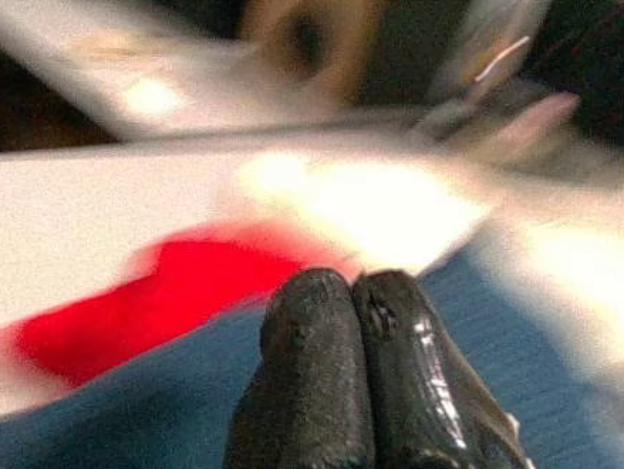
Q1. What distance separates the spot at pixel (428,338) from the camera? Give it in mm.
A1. 71 millimeters

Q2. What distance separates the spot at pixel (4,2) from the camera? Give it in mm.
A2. 845 millimeters

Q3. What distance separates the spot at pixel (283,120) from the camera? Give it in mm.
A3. 804 millimeters

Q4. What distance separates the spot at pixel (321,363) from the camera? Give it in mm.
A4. 66 millimeters

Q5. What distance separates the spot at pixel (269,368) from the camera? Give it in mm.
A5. 68 millimeters

